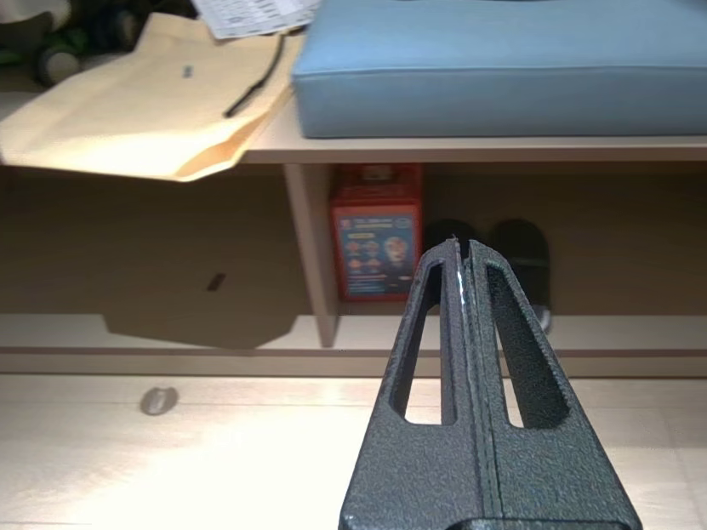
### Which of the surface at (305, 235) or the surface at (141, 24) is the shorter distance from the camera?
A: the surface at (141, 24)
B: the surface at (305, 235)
B

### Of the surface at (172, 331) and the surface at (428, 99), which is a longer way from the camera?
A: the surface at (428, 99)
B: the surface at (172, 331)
B

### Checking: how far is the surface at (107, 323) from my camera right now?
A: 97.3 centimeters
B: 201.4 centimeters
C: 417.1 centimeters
A

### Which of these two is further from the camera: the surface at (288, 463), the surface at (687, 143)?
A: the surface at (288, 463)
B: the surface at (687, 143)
A

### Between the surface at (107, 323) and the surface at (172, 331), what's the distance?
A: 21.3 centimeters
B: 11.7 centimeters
B

